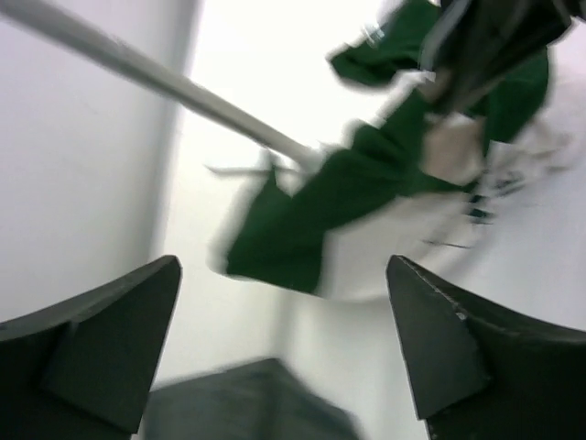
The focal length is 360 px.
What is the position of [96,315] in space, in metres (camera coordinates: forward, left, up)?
(0.089, 0.050, -0.023)

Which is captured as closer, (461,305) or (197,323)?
(461,305)

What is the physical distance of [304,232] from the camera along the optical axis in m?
0.248

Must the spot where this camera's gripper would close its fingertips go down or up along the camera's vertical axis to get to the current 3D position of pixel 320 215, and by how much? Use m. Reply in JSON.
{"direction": "up", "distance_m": 0.022}

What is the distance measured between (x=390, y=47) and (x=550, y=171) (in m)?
0.264

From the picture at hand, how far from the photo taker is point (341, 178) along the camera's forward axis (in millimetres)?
226

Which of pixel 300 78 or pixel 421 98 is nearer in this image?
pixel 421 98

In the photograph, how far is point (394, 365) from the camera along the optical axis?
450 millimetres

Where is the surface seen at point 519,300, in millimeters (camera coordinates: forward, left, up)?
(397, -251, -84)

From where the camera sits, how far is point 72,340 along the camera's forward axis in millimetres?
80

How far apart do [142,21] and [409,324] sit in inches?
29.40

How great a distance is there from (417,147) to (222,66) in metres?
0.533

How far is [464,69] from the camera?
19.8 centimetres

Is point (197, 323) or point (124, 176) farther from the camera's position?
point (124, 176)

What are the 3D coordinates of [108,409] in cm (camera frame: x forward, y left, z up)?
(9.5, 5.0, -5.0)

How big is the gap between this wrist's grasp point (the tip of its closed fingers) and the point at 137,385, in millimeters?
67

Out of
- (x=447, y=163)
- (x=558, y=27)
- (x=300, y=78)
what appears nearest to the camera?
(x=558, y=27)

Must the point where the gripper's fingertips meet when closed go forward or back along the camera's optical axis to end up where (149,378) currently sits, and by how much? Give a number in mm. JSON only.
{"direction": "back", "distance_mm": 27}

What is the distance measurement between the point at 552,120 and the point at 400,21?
25.6cm

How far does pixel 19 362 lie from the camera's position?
65mm

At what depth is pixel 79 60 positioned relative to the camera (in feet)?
1.866

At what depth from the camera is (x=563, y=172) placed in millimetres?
392

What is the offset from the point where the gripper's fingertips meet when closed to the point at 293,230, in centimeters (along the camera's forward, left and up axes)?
(9.6, -0.4, 1.2)

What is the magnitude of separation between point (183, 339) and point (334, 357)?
0.276m

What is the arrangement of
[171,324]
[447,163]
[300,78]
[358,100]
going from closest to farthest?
[447,163] < [358,100] < [300,78] < [171,324]

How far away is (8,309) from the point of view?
1.696ft

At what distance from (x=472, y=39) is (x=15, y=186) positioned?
1.953 feet
